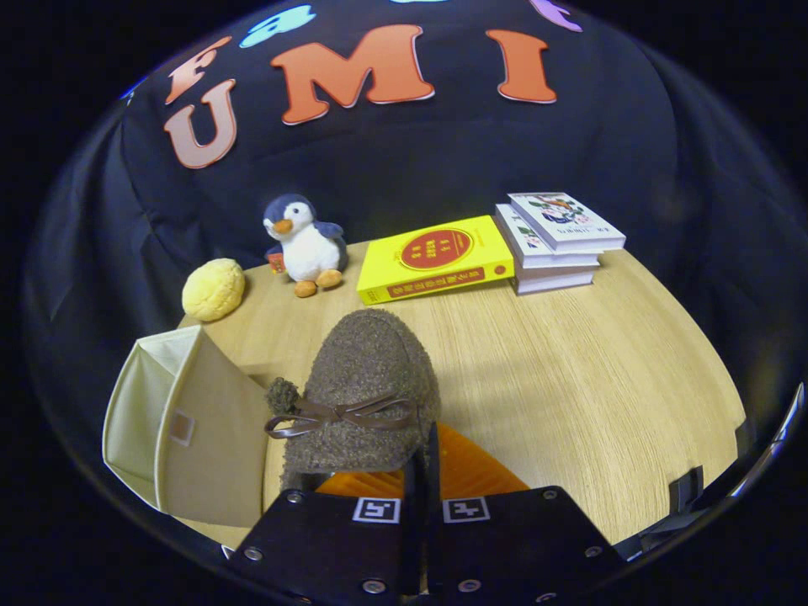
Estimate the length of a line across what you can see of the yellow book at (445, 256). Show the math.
True span ≈ 26.4 cm
Edges: (360, 273), (506, 244)
Span in pixels = √((506 - 360)² + (273 - 244)²) = 149 px
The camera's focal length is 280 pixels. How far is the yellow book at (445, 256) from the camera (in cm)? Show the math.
Depth = focal length × true span / span in pixels = 280 × 26.4 / 149 = 49.6 cm
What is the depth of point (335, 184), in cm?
60.4
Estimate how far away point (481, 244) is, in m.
0.462
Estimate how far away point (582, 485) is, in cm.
20.6
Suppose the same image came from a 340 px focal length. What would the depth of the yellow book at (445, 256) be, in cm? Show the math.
Depth = focal length × true span / span in pixels = 340 × 26.4 / 149 = 60.2 cm
